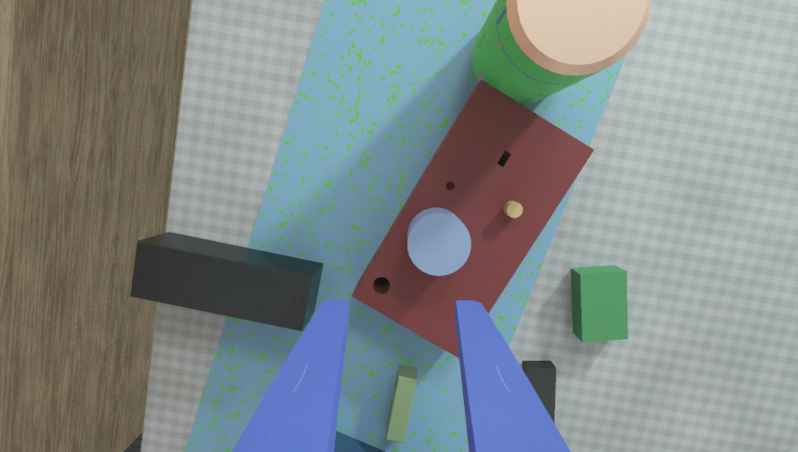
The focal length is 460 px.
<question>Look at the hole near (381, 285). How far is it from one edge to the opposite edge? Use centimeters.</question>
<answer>1.2</answer>
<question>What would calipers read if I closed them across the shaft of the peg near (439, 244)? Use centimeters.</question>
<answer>3.8</answer>
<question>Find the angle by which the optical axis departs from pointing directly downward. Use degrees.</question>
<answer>8</answer>
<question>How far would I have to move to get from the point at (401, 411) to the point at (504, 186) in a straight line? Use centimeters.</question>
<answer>18.0</answer>
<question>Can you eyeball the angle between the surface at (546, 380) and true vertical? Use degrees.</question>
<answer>90</answer>
